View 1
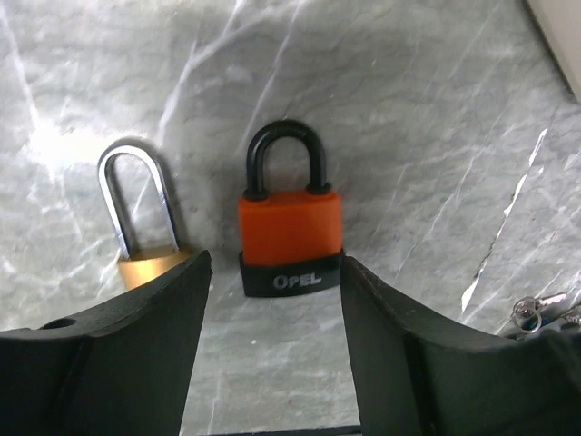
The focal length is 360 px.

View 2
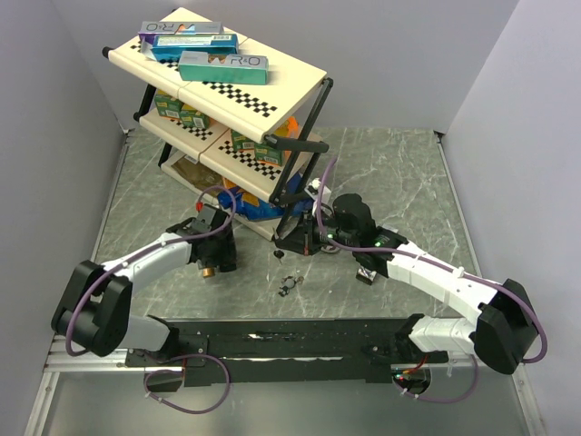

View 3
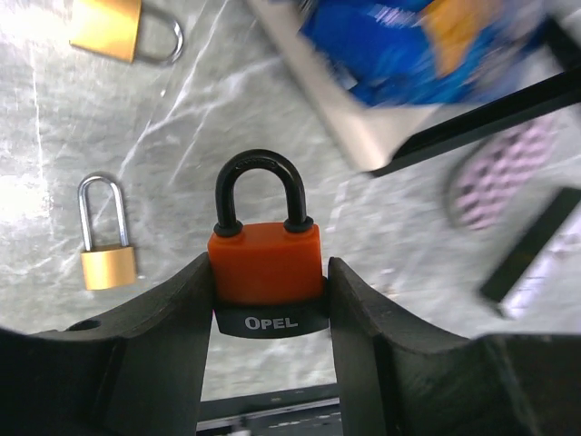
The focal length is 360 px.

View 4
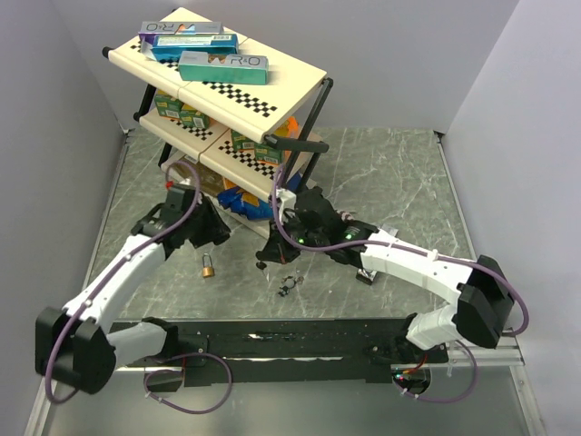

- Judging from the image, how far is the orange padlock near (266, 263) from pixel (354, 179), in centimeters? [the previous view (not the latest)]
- 19.9cm
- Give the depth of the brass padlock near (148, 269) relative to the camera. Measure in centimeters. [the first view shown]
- 14.9cm
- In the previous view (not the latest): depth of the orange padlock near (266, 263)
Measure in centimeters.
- 12.7cm
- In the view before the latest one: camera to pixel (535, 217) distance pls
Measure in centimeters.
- 45.7cm
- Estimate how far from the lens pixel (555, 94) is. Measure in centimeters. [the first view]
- 15.8cm
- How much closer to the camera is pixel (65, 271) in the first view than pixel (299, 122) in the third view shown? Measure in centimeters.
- 11.2cm
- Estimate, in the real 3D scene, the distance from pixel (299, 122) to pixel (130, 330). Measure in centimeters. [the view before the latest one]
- 22.3cm
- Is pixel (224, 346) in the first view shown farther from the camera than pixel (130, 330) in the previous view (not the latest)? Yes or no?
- Yes
